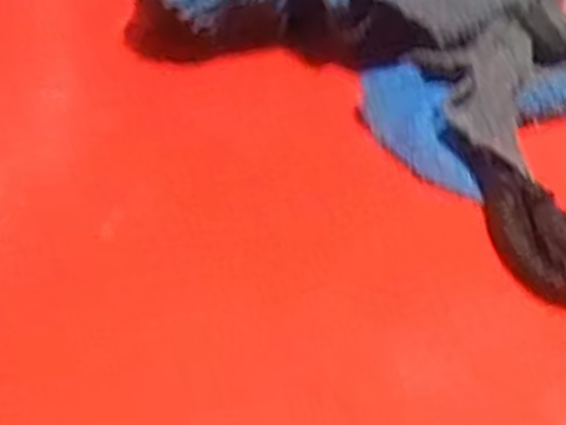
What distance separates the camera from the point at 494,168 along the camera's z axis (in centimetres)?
22.0

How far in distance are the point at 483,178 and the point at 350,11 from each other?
77 mm

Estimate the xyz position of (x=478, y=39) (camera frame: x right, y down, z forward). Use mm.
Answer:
(58, -51, 267)

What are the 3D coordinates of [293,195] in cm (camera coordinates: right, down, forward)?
(0.4, -0.6, 30.9)

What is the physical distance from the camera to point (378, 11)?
267 mm

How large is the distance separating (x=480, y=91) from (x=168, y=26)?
0.303 ft

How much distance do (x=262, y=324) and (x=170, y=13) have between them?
12.6 cm

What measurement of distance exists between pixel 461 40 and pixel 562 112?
0.119 ft

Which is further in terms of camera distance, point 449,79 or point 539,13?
point 539,13

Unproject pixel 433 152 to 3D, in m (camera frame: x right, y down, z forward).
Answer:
(0.039, -0.015, 0.236)

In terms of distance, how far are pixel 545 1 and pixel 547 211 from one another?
0.365 ft

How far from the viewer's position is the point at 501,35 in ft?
0.888

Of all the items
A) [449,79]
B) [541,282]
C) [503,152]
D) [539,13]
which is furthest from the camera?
[539,13]

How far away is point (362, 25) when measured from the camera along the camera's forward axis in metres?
0.270

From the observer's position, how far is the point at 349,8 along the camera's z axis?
0.269 meters

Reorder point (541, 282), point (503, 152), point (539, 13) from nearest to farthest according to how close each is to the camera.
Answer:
point (541, 282) < point (503, 152) < point (539, 13)

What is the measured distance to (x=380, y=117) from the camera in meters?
0.250

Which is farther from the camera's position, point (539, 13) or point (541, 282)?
point (539, 13)

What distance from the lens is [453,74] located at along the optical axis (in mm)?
253

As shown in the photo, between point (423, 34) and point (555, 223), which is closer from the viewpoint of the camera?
point (555, 223)

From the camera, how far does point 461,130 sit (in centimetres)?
23.3

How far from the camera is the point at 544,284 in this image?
19.3cm
